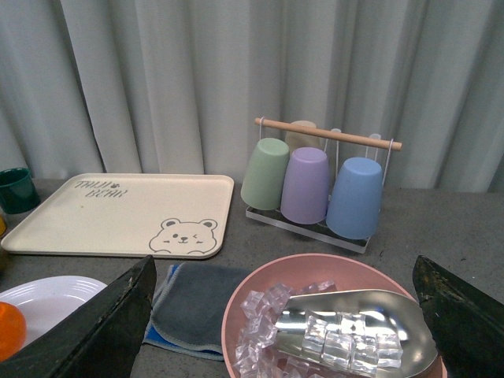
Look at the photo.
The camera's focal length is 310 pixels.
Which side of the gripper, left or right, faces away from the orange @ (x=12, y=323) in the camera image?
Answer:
right
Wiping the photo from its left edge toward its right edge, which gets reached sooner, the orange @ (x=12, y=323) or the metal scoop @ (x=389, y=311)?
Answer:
the orange
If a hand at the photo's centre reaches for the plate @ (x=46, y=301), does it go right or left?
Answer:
left
